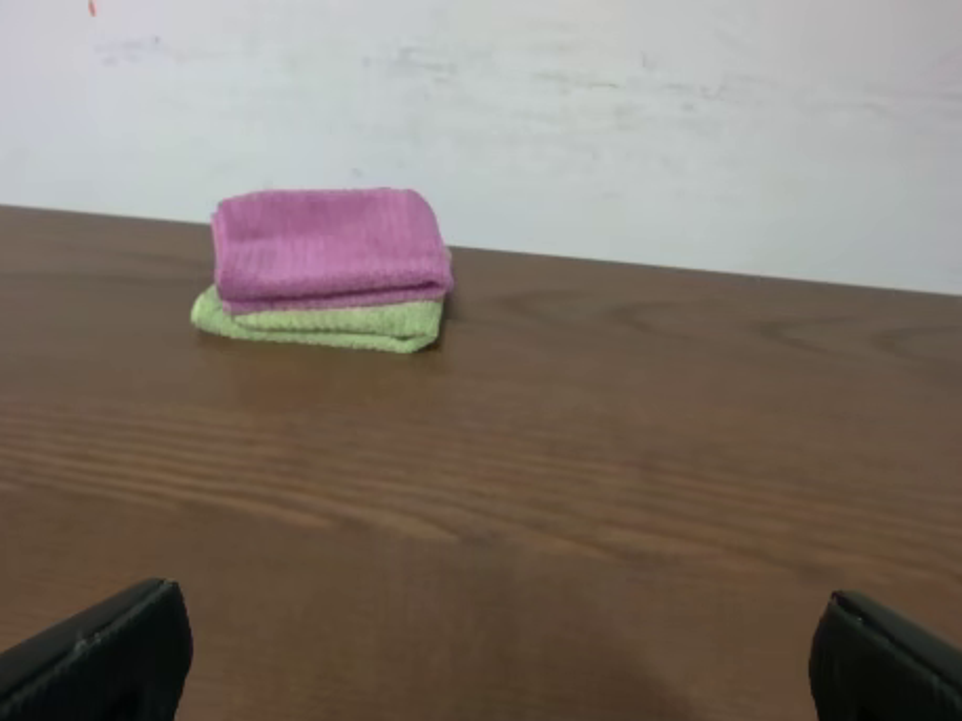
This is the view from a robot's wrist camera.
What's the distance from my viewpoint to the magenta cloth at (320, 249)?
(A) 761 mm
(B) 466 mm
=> (B)
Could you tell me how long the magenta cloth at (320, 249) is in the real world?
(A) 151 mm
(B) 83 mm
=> (A)
